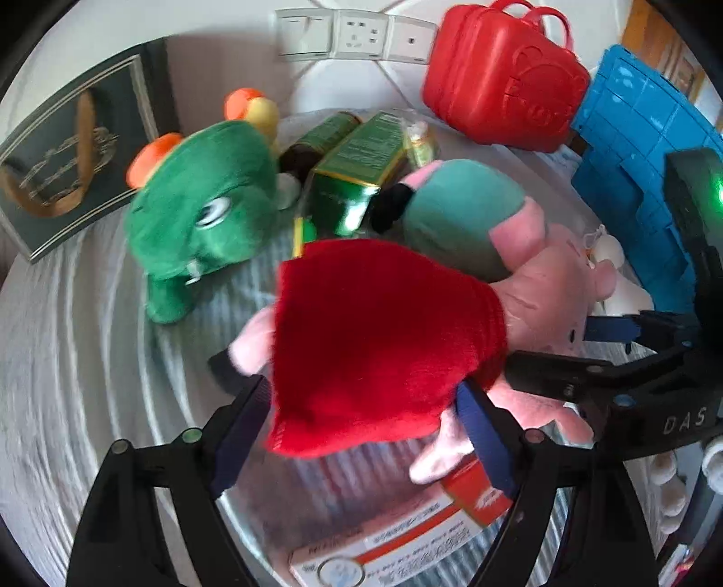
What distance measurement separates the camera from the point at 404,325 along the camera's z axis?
0.108m

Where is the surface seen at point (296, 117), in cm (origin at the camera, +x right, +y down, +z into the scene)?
(-9.7, -28.4, 34.4)

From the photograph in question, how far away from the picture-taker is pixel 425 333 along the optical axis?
0.108 m

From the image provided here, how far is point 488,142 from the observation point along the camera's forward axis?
358 mm

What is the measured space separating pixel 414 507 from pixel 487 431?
0.107 meters

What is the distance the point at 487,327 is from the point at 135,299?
0.259 metres

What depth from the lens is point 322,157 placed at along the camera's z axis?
0.222 metres

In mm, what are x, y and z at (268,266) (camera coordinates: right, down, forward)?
(-74, -31, 214)

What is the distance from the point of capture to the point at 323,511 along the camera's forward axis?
0.134 metres

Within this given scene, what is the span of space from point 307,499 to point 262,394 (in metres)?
0.092

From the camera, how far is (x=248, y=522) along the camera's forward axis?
123mm

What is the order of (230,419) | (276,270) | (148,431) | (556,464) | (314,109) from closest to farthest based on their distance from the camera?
(556,464), (230,419), (148,431), (276,270), (314,109)

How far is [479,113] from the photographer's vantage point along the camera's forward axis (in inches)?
11.71

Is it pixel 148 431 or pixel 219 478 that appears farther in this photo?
pixel 148 431

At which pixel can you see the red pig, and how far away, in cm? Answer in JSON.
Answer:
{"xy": [384, 343], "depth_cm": 10.6}

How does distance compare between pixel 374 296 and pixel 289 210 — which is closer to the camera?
pixel 374 296

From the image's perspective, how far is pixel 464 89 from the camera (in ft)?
0.929

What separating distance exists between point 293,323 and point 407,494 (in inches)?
5.20
